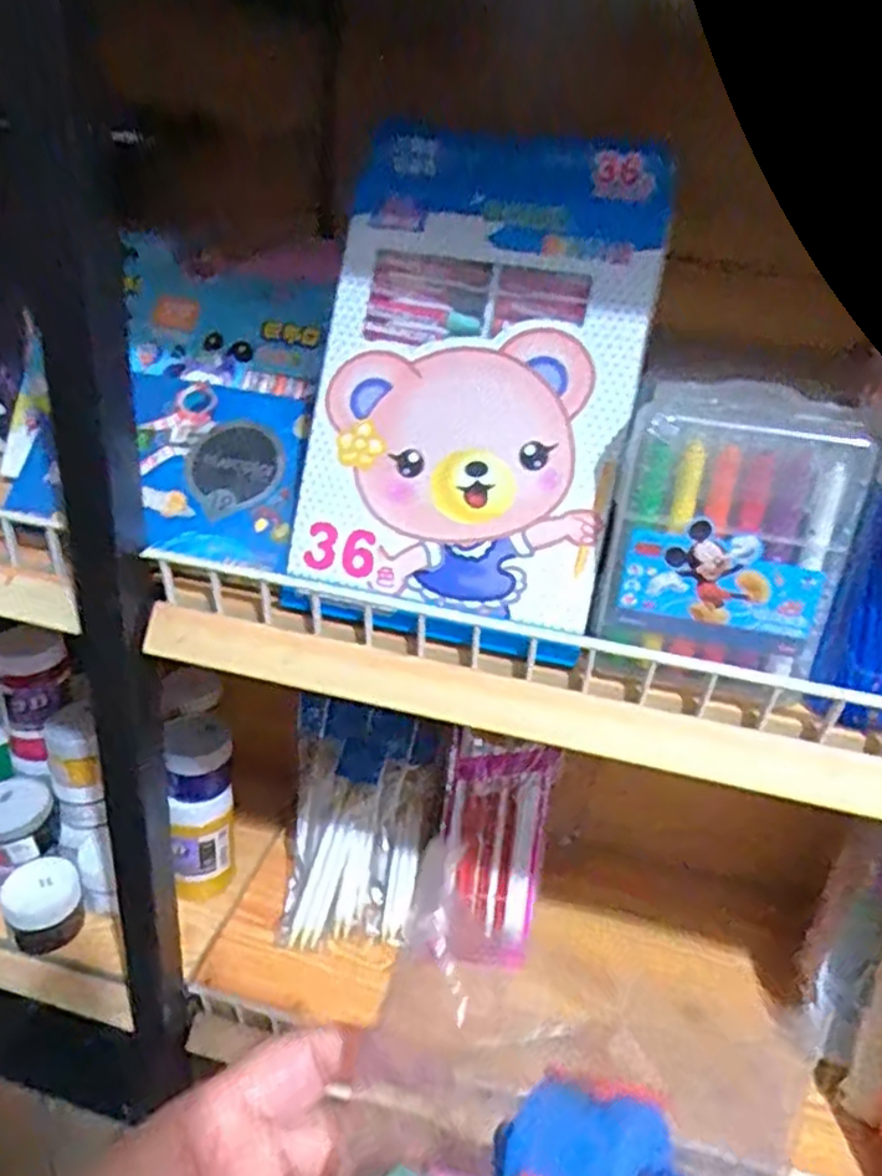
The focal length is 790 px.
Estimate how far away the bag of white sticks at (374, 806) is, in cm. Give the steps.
Edge pixels: (334, 699), (313, 949)
Physical span ≈ 23.9 cm
Span in pixels = √((334 − 313)² + (949 − 699)²) = 251 px
Depth = focal length × physical span / span in pixels = 790 × 23.9 / 251 = 75.2 cm
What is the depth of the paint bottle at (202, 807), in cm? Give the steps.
Edge pixels: (196, 714), (204, 899)
Physical span ≈ 17.0 cm
Span in pixels = √((204 − 196)² + (899 − 714)²) = 185 px
Depth = focal length × physical span / span in pixels = 790 × 17.0 / 185 = 72.6 cm
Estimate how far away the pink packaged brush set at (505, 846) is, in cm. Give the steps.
Edge pixels: (508, 740), (470, 960)
Physical span ≈ 20.8 cm
Span in pixels = √((508 − 470)² + (960 − 740)²) = 223 px
Depth = focal length × physical span / span in pixels = 790 × 20.8 / 223 = 73.7 cm
